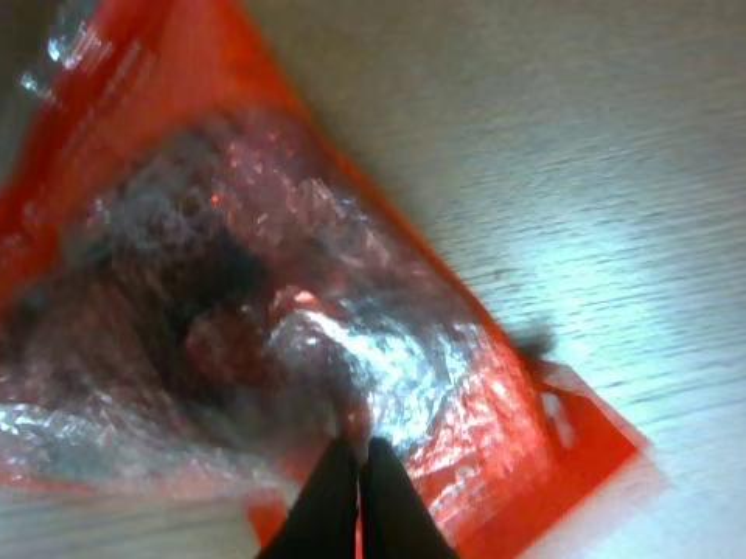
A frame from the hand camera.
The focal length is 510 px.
**What left/right and up/down correction puts the red crinkly plastic snack packet dead ahead of the jaws? Answer in a sentence.**
To face the red crinkly plastic snack packet head-on, the hand should translate 3.9 cm to the left and 1.6 cm up.

**Camera-to-red crinkly plastic snack packet range? Answer in a sentence.**
Judging by eye, the red crinkly plastic snack packet is 11.6 cm from the camera.

